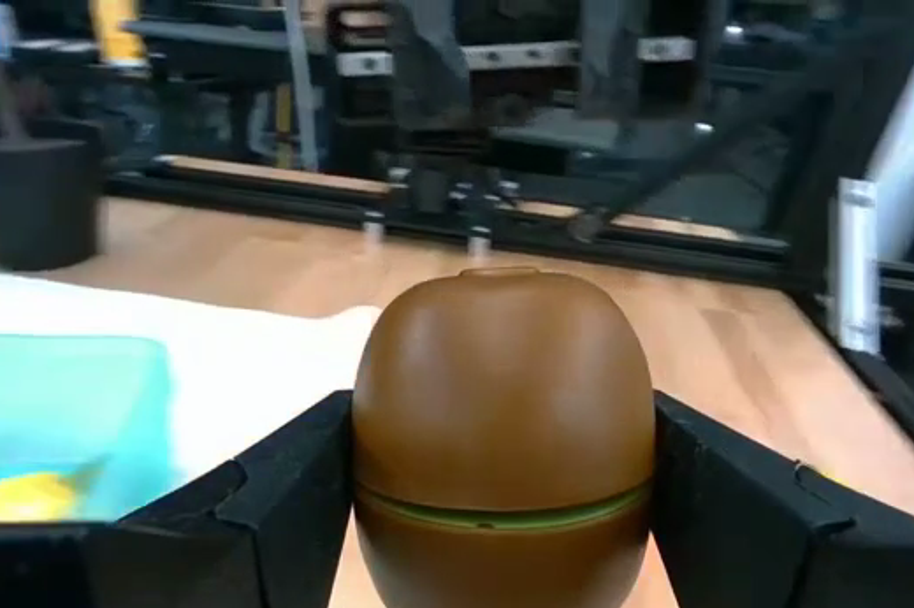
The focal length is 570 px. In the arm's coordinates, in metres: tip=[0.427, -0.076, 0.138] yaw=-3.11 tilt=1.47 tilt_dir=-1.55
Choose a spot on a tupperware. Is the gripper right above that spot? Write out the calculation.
Tupperware: at (20, 401)
Spot straight below the gripper: below the picture
Error right in the picture ≈ -0.198 m
Error up in the picture ≈ 0.127 m
Picture right, in the arm's axes = (cos(yaw), sin(yaw)) = (cos(-3.11), sin(-3.11)) = (-1.000, -0.032)
Picture up, in the arm's axes = (-sin(yaw), cos(yaw)) = (0.032, -1.000)
Move = error right * picture right + error up * picture up = -0.198 * (-1.000, -0.032) + 0.127 * (0.032, -1.000) = (0.202, -0.121) m
Target = tip + move = (0.427, -0.076) + (0.202, -0.121) = (0.629, -0.197) m
Distance to move = sqrt(0.202^2 + (-0.121)^2) = 0.235 m
Lined up (within 0.02 m)? 0.235 >= 0.02, so no
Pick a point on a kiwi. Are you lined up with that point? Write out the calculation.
Kiwi: at (505, 443)
Spot straight below the gripper: below the picture
Error right in the picture ≈ -0.004 m
Error up in the picture ≈ -0.028 m, after correcting for the viewing angle (in raw pixels, the point is above the landing spot)
Picture right, in the arm's axes = (cos(yaw), sin(yaw)) = (cos(-3.11), sin(-3.11)) = (-1.000, -0.032)
Picture up, in the arm's axes = (-sin(yaw), cos(yaw)) = (0.032, -1.000)
Move = error right * picture right + error up * picture up = -0.004 * (-1.000, -0.032) + (-0.028) * (0.032, -1.000) = (0.003, 0.028) m
Target = tip + move = (0.427, -0.076) + (0.003, 0.028) = (0.430, -0.048) m
Distance to move = sqrt(0.003^2 + 0.028^2) = 0.028 m
Lined up (within 0.02 m)? 0.028 >= 0.02, so no
